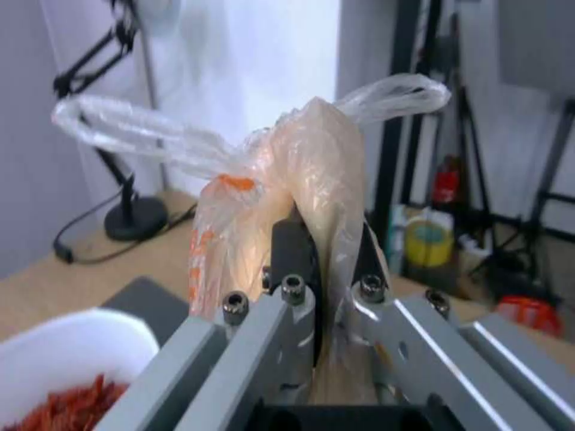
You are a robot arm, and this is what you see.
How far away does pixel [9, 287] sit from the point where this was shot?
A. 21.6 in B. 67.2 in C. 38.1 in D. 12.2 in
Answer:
A
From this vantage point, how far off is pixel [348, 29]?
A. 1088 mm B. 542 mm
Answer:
B
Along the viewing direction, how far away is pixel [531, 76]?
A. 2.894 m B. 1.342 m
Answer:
B
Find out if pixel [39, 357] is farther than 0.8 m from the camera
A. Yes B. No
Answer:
B
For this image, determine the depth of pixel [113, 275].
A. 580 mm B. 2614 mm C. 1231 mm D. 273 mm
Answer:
A
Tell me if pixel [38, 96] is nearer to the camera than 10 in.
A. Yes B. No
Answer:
B
